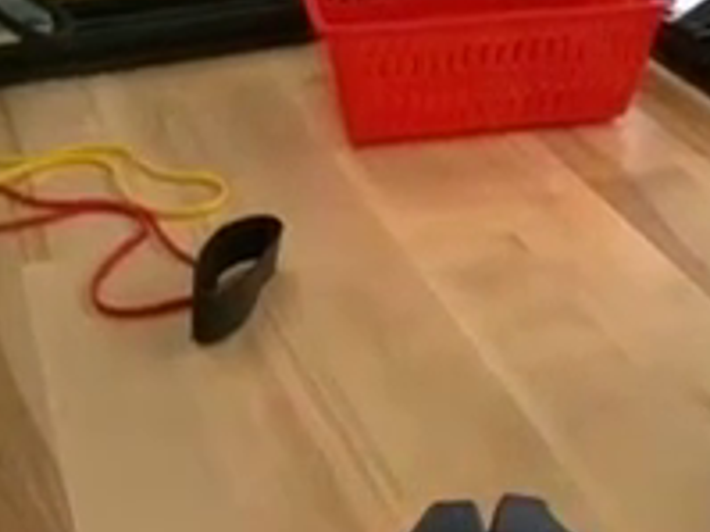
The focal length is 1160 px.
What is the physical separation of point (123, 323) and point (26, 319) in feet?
0.110

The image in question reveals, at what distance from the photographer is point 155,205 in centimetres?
46.5

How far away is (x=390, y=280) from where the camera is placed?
41.1 centimetres

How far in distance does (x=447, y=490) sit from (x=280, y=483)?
47mm

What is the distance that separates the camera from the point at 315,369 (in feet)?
1.206

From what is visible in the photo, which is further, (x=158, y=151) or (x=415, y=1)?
(x=415, y=1)

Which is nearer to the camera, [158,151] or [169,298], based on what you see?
[169,298]

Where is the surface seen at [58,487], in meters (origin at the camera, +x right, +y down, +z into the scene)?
(-0.082, 0.062, 0.322)

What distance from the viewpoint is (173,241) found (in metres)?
0.440

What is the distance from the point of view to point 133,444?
33.8cm

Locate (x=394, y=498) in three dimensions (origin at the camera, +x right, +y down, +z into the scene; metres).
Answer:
(0.011, 0.064, 0.315)

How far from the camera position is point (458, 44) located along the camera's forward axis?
19.04 inches

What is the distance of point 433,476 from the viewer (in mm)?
322

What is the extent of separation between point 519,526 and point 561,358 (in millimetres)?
278

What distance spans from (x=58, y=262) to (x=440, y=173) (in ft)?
0.517

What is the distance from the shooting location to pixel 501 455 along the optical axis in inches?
12.96
